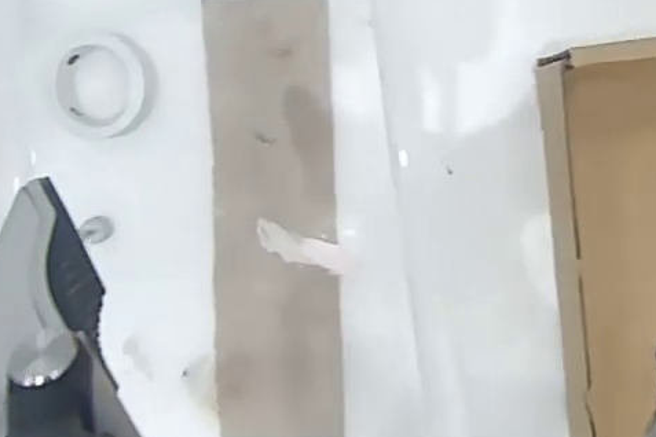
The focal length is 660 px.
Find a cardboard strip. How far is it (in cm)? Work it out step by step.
Location: (278, 300)
Endpoints: (215, 220), (335, 215)
Apparent size = √((335 − 215)² + (220 − 215)²) = 120 px
True size ≈ 5.8 cm
Distance from the camera = focal length × true size ÷ apparent size = 660 × 5.8 ÷ 120 = 31.9 cm
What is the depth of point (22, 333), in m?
0.090
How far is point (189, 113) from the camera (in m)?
0.312
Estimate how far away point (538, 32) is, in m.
0.305
